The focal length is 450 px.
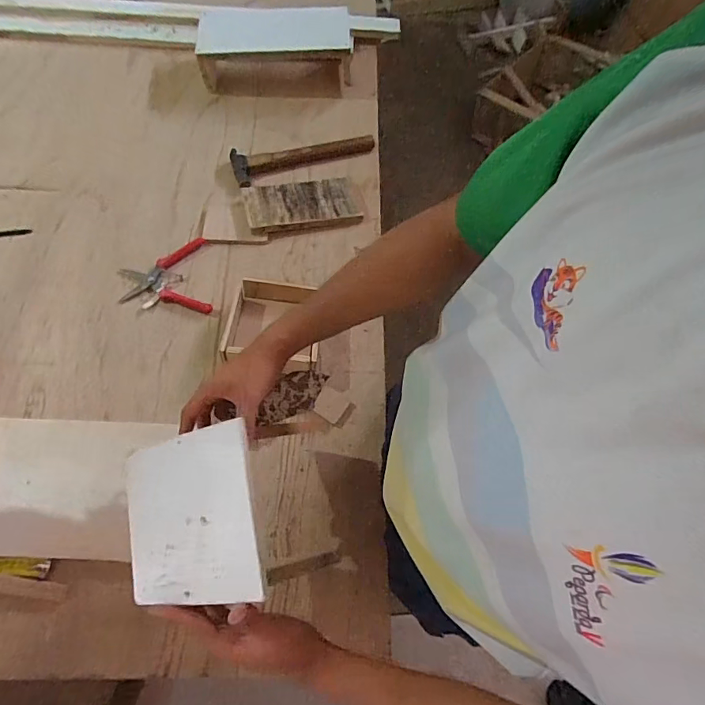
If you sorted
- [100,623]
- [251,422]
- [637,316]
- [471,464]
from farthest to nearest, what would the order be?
[100,623] > [251,422] > [471,464] > [637,316]

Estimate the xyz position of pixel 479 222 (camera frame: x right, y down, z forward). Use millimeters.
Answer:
(114, -117, 400)

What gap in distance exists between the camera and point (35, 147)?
0.96m

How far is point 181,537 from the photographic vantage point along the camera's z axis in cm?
42.8

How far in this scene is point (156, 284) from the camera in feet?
2.63

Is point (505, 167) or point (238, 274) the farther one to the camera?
point (238, 274)

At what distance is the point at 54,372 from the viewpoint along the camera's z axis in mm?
744

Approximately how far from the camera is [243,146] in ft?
3.37

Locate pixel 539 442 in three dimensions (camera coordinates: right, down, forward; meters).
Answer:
(0.109, 0.053, 0.259)

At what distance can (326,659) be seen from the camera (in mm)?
405

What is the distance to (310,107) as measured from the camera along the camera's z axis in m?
0.99

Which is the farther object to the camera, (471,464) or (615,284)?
(471,464)

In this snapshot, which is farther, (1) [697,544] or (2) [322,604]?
(2) [322,604]

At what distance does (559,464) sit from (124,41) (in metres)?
1.35

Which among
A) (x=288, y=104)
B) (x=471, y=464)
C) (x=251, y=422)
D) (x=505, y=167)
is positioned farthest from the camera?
(x=288, y=104)

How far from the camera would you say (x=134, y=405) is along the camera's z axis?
0.70 meters

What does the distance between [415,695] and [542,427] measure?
0.29 metres

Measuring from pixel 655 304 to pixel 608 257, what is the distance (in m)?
0.04

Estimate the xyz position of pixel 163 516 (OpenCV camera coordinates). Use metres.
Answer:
(-0.186, 0.162, 0.440)

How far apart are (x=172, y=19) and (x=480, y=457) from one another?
1289mm

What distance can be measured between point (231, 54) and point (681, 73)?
0.99m

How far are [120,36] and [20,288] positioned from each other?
0.71 metres

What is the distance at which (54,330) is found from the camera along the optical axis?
76.8 centimetres
